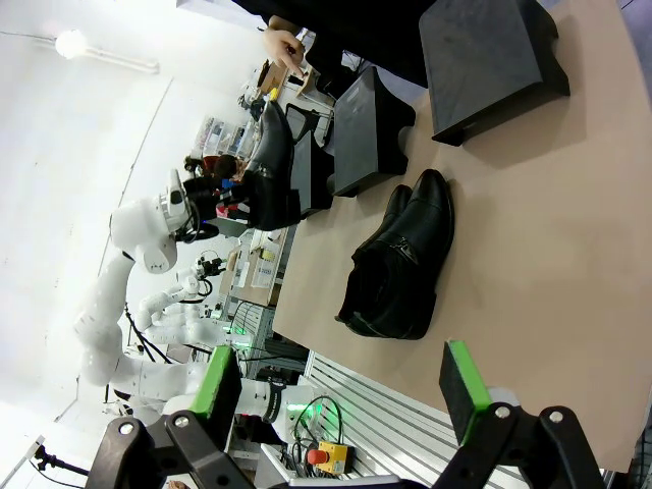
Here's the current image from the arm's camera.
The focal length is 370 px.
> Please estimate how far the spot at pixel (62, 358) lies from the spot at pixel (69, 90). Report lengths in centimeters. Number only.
376
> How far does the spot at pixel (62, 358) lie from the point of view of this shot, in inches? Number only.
146
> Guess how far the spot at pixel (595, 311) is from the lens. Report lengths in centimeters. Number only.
28
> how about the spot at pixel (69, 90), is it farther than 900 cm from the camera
No
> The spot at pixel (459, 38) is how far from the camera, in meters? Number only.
0.46
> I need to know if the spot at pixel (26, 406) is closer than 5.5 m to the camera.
Yes
